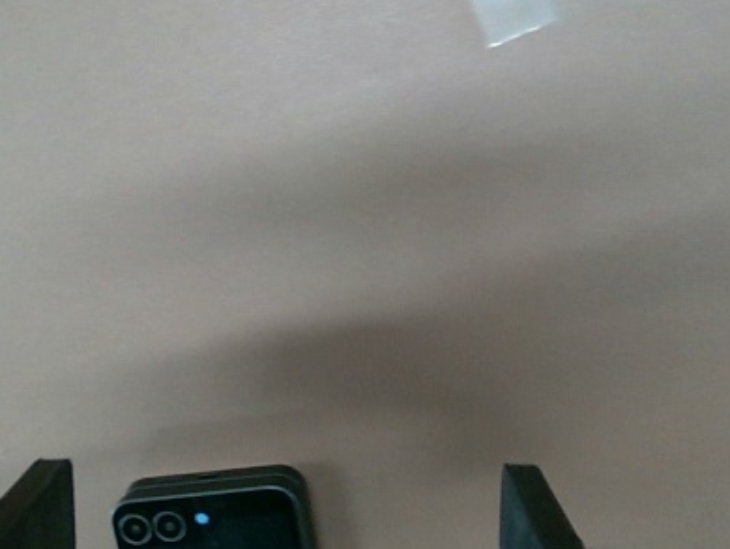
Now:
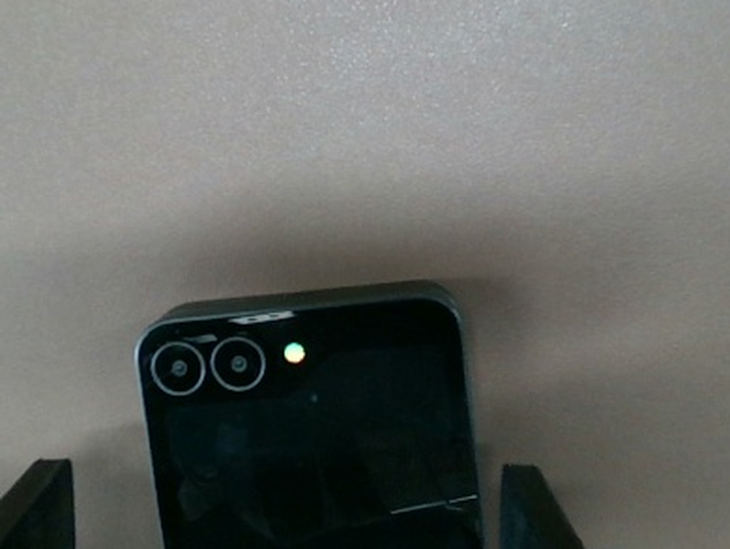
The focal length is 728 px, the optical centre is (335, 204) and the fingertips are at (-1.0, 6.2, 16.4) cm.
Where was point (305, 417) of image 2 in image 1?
out of view
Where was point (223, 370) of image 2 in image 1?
[161, 530]
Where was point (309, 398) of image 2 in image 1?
[213, 544]
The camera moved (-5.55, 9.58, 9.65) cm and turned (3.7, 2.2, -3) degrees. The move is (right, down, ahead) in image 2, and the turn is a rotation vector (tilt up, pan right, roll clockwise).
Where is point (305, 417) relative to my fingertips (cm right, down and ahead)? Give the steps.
In image 1: out of view, so can't triangulate
Estimated depth ≈ 15.6 cm
Right of the camera = (x − centre x) × depth ÷ focal length = (305 − 335) × 15.6 ÷ 728 = -0.6 cm
Down from the camera = (y − centre y) × depth ÷ focal length = (417 − 204) × 15.6 ÷ 728 = 4.6 cm
Offset = (right, down, depth) − fingertips = (-0.6, 4.6, 15.6) − (-1.0, 6.2, 16.4) = (0.4, -1.6, -0.8) cm
Between the fingers? maybe
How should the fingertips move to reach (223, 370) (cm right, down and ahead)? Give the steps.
In image 1: (161, 530)
Lens distortion: small
Corrected for the turn = (161, 530) rotated by (-3.7, -2.2, 3) degrees = (106, 581)
Parallax in y = 581 − 370 = 211 px
Pixels from centre = 581 − 204 = 377 px
Depth = (focal length × move down − pixels from centre × move ahead) ÷ parallax = (728 × 9.58 − 377 × 9.65) ÷ 211 = (6974.24 − 3638.05) ÷ 211 = 3336.19 ÷ 211 = 15.8 cm
Right of the camera = (x − centre x) × depth ÷ focal length = (223 − 335) × 15.8 ÷ 728 = -2.4 cm
Down from the camera = (y − centre y) × depth ÷ focal length = (370 − 204) × 15.8 ÷ 728 = 3.6 cm
Offset = (right, down, depth) − fingertips = (-2.4, 3.6, 15.8) − (-1.0, 6.2, 16.4) = (-1.4, -2.6, -0.6) cm
Between the fingers? no
